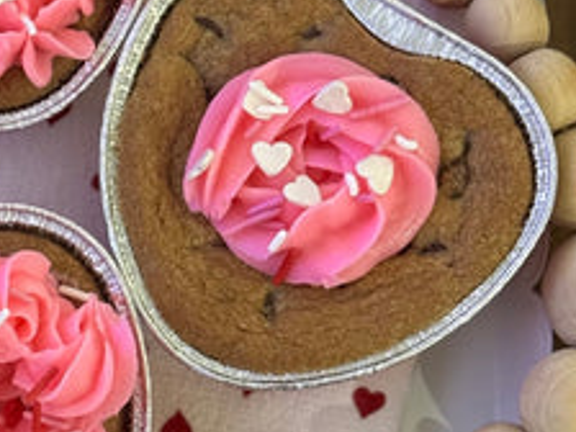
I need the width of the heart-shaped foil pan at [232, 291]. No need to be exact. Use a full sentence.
The physical width of the heart-shaped foil pan at [232, 291] comes out to 10 cm.
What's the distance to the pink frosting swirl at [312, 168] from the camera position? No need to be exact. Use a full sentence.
The range from the camera to the pink frosting swirl at [312, 168] is 57 cm.
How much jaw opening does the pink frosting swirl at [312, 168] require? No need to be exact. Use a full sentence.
From the image, the width of the pink frosting swirl at [312, 168] is estimated at 5 cm.
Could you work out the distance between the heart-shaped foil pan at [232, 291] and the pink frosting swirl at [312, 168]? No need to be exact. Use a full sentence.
A string stretched from the heart-shaped foil pan at [232, 291] to the pink frosting swirl at [312, 168] would measure 4 cm.
